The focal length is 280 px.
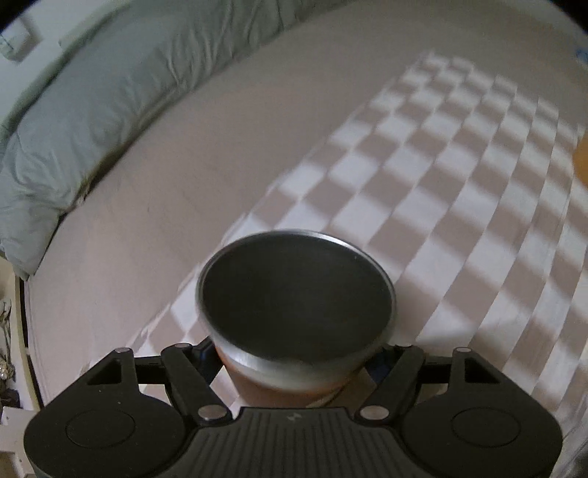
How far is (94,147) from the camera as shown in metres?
0.48

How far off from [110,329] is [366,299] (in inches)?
15.55

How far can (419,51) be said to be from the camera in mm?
428

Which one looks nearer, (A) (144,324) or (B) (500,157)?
(B) (500,157)

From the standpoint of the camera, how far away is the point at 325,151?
0.869 feet

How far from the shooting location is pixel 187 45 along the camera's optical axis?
1.684ft

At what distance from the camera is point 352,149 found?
0.26m

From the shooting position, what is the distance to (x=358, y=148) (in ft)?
0.84

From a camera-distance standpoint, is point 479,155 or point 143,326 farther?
point 143,326

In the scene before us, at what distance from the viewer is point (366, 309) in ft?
0.40

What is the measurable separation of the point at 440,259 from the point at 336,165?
0.437ft

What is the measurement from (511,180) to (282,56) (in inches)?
24.29

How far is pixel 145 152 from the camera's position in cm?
52.7

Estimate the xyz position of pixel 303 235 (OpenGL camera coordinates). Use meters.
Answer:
(0.005, 0.016, -0.131)

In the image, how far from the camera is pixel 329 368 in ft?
0.33

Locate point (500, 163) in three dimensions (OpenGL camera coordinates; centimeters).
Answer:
(21.1, 10.7, -20.6)

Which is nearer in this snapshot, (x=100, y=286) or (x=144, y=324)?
(x=144, y=324)

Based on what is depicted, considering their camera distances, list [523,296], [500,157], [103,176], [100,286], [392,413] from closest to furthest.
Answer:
[392,413], [523,296], [500,157], [100,286], [103,176]

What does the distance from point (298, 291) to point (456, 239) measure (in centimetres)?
14.5

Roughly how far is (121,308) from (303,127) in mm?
409

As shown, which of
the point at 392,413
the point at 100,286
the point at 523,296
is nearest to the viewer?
the point at 392,413

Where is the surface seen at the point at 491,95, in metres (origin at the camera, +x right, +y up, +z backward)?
(0.265, 0.231, -0.240)

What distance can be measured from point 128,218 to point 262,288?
438mm
